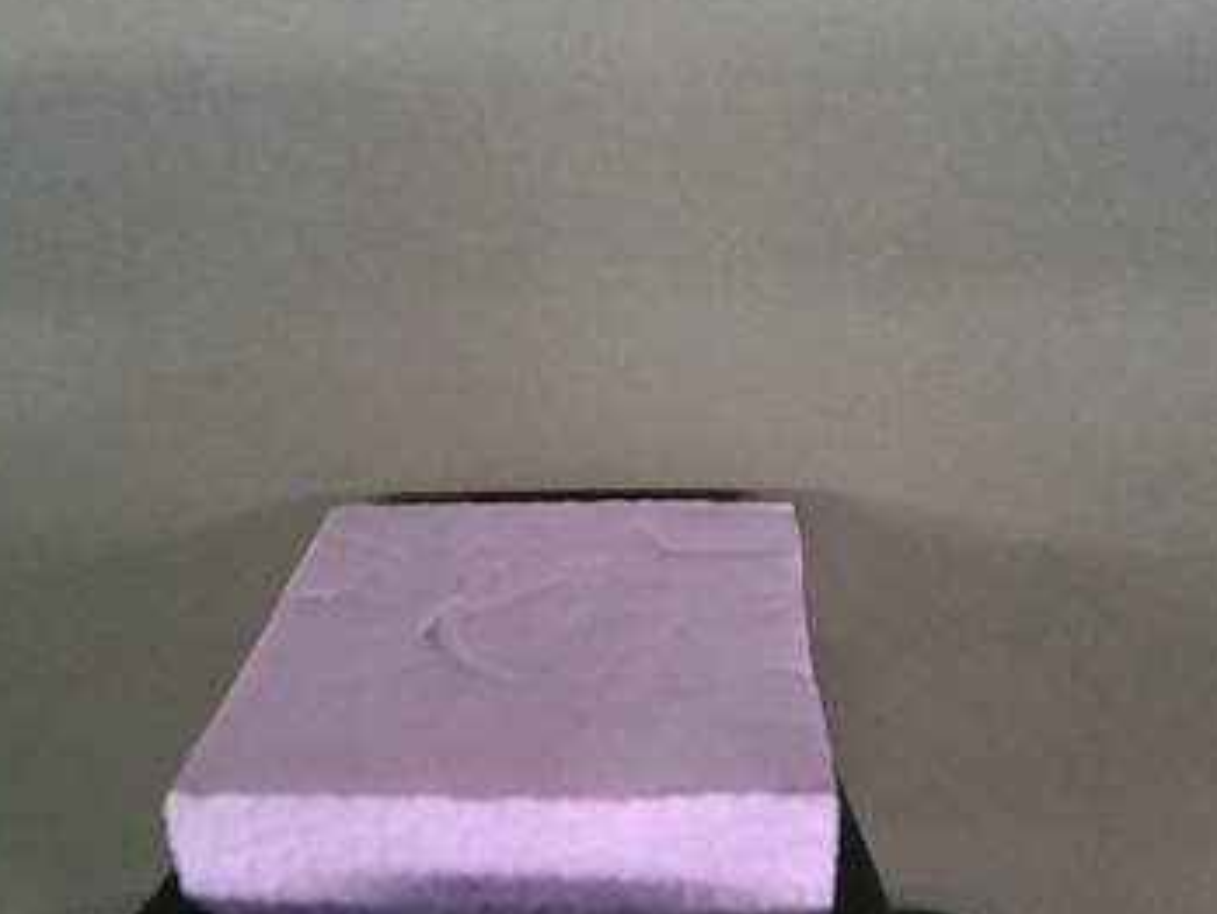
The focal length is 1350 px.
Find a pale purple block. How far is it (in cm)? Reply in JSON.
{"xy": [503, 814], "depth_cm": 11.3}
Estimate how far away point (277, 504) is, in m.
0.187
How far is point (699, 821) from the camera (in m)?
0.113
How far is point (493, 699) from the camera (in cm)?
12.8
